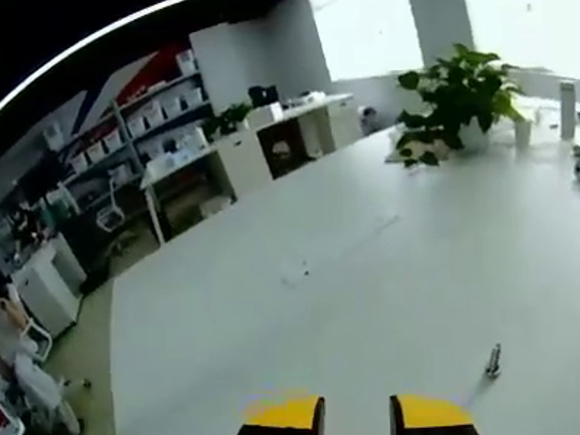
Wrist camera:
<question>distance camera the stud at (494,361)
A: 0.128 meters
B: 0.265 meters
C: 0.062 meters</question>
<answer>B</answer>
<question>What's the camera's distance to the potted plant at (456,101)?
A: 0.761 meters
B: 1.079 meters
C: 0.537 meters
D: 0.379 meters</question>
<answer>A</answer>
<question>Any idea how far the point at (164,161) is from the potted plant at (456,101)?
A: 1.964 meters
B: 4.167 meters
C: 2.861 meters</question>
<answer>C</answer>
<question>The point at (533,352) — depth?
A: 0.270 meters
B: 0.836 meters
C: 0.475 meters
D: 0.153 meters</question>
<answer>A</answer>
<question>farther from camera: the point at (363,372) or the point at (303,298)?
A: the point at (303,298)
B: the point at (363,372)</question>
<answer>A</answer>
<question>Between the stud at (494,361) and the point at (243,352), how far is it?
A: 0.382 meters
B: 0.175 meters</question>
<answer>A</answer>
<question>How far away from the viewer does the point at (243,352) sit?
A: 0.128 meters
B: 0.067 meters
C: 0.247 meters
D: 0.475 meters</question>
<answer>D</answer>
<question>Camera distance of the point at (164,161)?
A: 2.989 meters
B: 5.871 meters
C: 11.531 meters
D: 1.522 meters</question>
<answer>A</answer>
